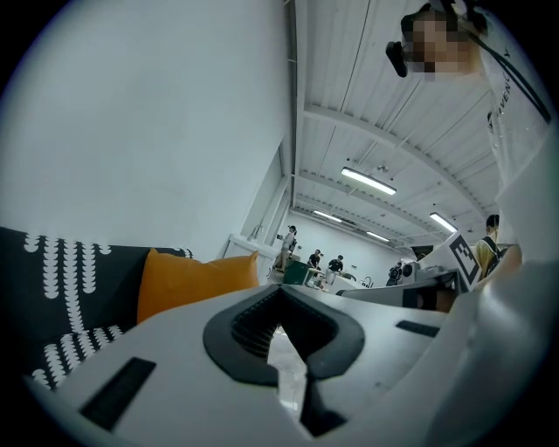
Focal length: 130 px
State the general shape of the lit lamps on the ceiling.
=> Long and narrow
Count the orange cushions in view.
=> There is one orange cushion.
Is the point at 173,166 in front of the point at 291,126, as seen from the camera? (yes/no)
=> yes
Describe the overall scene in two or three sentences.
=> The view looks across a pale surface, with the dark gripper in the foreground, into a large room with a white ribbed ceiling and a plain wall on the left. An orange cushion and a black one with white patterns sit at the left, while several people stand or work in the background. Another person with a blurred-out face is close to the camera at the upper right.
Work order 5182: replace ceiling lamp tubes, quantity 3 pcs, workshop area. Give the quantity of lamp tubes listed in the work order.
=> 3 pcs
